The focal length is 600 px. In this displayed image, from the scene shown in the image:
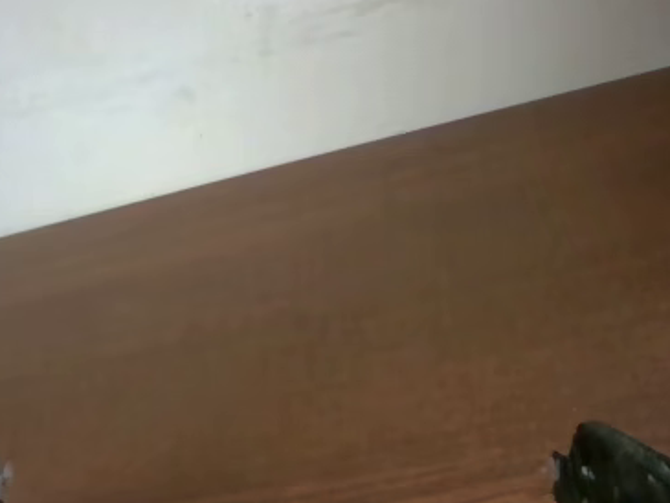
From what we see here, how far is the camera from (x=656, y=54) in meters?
0.614

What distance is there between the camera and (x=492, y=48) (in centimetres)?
59.1

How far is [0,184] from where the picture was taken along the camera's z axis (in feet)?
1.968

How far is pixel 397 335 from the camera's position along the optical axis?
1.211 feet

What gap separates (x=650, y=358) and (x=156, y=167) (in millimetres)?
476

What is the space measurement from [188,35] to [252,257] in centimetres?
23.0

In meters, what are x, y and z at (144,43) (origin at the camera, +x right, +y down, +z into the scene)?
(-0.182, -0.198, 0.545)

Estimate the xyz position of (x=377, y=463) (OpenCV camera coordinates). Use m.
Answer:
(0.020, 0.103, 0.296)

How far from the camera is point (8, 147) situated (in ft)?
1.905

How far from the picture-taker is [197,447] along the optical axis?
0.327 metres

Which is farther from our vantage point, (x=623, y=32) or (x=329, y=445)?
(x=623, y=32)

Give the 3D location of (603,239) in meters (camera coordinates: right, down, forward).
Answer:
(0.175, -0.008, 0.407)

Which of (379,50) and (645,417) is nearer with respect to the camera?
(645,417)

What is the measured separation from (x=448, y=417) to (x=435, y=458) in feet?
0.083

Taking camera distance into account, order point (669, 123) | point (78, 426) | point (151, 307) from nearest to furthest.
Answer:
point (78, 426)
point (151, 307)
point (669, 123)

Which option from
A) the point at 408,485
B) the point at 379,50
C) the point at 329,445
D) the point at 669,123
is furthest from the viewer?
the point at 379,50

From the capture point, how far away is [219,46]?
55.5cm

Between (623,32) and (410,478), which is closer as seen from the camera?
(410,478)

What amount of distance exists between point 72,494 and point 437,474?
194 millimetres

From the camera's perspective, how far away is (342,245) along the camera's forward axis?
0.470m

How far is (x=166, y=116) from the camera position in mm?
584

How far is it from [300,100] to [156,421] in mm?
359

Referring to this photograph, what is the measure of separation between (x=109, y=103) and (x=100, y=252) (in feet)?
0.492
